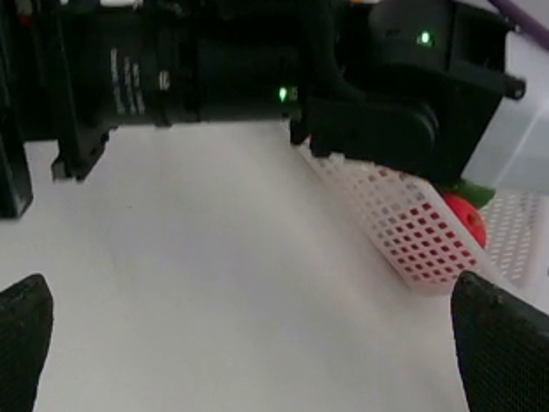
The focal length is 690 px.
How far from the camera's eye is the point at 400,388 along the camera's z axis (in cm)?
57.4

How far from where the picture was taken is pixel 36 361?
0.443ft

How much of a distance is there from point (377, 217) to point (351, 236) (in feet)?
0.105

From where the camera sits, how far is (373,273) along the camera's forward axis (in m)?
0.616

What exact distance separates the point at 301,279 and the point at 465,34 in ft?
0.943

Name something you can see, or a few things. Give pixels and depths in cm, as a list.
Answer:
- tray (419, 226): 57.1 cm

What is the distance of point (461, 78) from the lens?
281mm

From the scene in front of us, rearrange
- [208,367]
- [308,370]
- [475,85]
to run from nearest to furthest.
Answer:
1. [475,85]
2. [208,367]
3. [308,370]

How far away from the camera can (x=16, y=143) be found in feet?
0.997

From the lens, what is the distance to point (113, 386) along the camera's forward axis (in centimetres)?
39.9

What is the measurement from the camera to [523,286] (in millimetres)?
586

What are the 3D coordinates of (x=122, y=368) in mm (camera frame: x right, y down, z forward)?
(-91, 97, 407)

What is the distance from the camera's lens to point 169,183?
49.7 cm

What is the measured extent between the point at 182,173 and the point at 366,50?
24.4cm

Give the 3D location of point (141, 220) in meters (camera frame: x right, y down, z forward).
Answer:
(-0.090, 0.010, 0.465)

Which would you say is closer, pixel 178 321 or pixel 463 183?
pixel 463 183

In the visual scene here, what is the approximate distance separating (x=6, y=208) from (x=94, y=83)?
0.069 m

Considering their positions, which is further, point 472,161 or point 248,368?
point 248,368
